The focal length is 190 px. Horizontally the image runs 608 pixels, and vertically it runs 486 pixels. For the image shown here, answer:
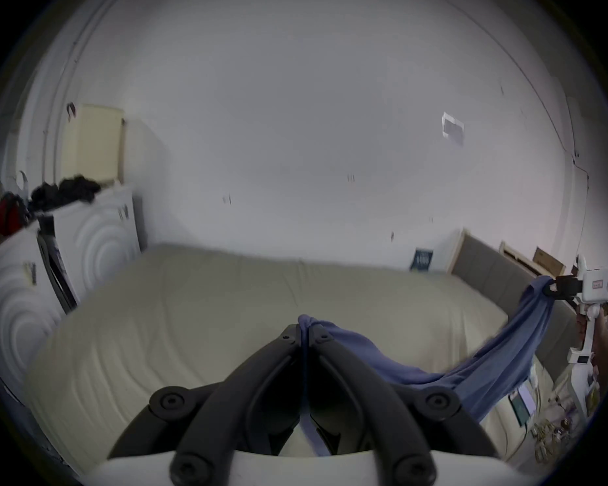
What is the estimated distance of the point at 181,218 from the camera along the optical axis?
97.7 centimetres

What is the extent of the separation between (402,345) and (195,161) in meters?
1.29

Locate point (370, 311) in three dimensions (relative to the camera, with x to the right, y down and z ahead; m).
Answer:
(0.261, 0.269, 0.670)

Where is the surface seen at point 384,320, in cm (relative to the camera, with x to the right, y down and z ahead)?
(30.5, 29.5, 62.4)

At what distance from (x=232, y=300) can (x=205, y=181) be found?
68.9 centimetres

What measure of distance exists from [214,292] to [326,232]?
26.20 inches

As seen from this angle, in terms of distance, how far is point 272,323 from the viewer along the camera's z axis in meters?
0.55

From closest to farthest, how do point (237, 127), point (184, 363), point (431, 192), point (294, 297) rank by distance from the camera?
point (184, 363), point (294, 297), point (237, 127), point (431, 192)

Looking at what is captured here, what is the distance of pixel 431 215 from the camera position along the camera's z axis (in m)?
1.03

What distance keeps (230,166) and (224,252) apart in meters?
0.47

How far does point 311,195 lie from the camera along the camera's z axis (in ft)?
3.17

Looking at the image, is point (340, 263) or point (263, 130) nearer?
point (263, 130)

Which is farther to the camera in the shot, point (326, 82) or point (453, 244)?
point (453, 244)

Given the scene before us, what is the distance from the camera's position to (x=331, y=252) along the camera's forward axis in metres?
1.09

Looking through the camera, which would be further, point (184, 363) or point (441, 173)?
point (441, 173)

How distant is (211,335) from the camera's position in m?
0.46

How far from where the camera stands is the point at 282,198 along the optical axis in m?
0.97

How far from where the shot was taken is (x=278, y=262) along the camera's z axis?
0.94m

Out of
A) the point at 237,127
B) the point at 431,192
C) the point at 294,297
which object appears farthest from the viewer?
the point at 431,192

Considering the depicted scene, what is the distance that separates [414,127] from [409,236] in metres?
0.69

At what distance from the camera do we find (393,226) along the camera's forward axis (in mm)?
1050

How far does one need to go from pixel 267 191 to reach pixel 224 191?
0.24 meters

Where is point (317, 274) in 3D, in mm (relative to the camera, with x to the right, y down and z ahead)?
(66, 153, 892)
